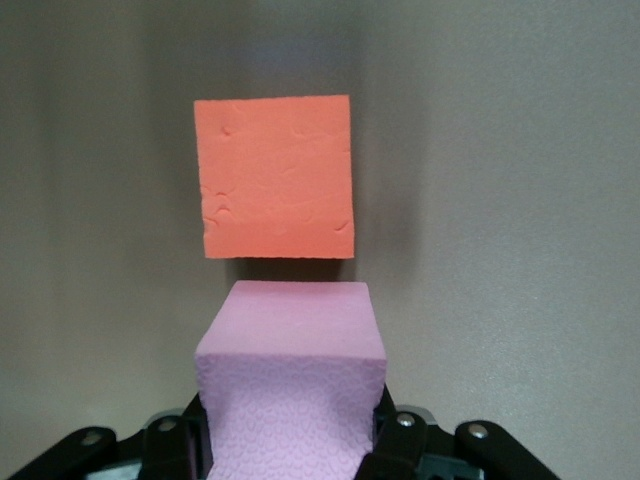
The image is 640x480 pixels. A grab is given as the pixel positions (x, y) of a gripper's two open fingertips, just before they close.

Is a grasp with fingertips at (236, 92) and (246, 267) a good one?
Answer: Yes

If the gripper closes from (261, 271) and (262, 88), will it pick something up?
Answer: Yes

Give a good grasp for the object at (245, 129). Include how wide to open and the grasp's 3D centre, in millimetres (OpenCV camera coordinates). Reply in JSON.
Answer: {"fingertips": [[282, 87], [296, 271]], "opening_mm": 86, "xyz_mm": [-15, -28, 182]}

